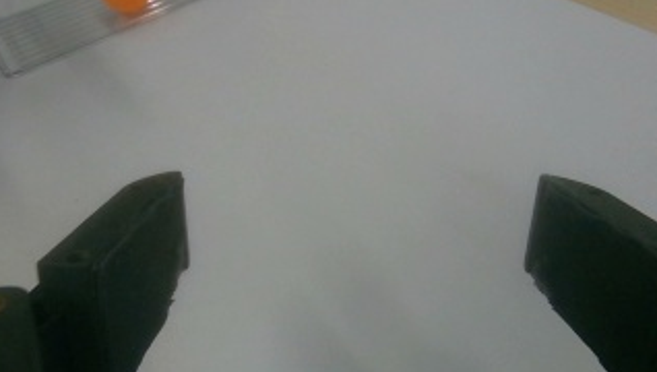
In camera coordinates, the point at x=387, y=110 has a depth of 27.4 cm.
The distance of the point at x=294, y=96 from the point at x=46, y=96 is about 17.0 cm.
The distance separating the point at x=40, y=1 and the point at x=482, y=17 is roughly 31.5 cm.
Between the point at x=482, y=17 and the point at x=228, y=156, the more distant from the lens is the point at x=482, y=17.
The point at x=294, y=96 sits 28.6 cm from the camera.
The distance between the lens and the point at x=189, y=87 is 29.6 cm.
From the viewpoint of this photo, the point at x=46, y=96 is 29.6 cm away.
